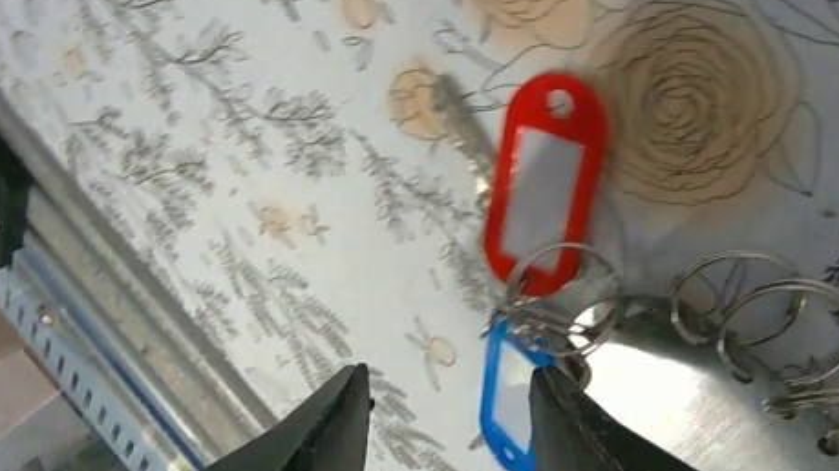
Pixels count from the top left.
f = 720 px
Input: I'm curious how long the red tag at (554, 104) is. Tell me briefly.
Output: Looks like 3.9 centimetres.
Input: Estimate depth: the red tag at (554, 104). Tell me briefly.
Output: 14.1 centimetres.
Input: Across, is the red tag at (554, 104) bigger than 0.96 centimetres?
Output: Yes.
